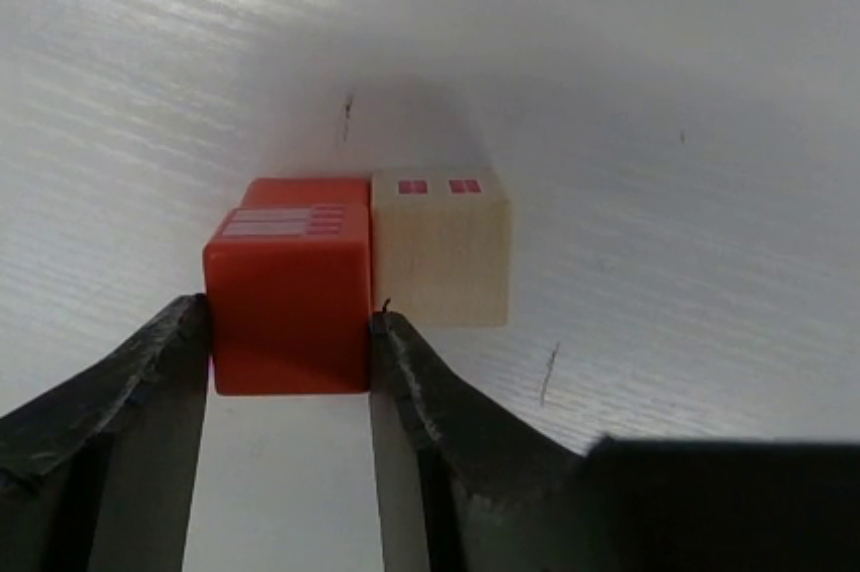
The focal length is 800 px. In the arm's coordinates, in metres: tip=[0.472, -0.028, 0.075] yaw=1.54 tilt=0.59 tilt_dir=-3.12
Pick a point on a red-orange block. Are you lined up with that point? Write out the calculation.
Red-orange block: at (286, 267)
Where the gripper would land: (287, 322)
Error right in the image ~ 0.000 m
Error up in the image ~ 0.012 m
Image right, in the arm's axes = (cos(yaw), sin(yaw)) = (cos(1.54), sin(1.54)) = (0.031, 1.000)
Image up, in the arm's axes = (-sin(yaw), cos(yaw)) = (-1.000, 0.031)
Move = error right * image right + error up * image up = 0.000 * (0.031, 1.000) + 0.012 * (-1.000, 0.031) = (-0.012, 0.000) m
Goal = tip + move = (0.472, -0.028) + (-0.012, 0.000) = (0.460, -0.028) m
Distance to move = sqrt((-0.012)**2 + 0.000**2) = 0.012 m
Lined up (within 0.02 m)? 0.012 < 0.02, so yes
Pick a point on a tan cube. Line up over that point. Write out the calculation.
Tan cube: at (444, 221)
Where the gripper would land: (287, 322)
Error right in the image ~ 0.031 m
Error up in the image ~ 0.014 m
Image right, in the arm's axes = (cos(yaw), sin(yaw)) = (cos(1.54), sin(1.54)) = (0.031, 1.000)
Image up, in the arm's axes = (-sin(yaw), cos(yaw)) = (-1.000, 0.031)
Move = error right * image right + error up * image up = 0.031 * (0.031, 1.000) + 0.014 * (-1.000, 0.031) = (-0.013, 0.031) m
Goal = tip + move = (0.472, -0.028) + (-0.013, 0.031) = (0.459, 0.003) m
Distance to move = sqrt((-0.013)**2 + 0.031**2) = 0.034 m
Already lined up (within 0.02 m)? 0.034 >= 0.02, so no
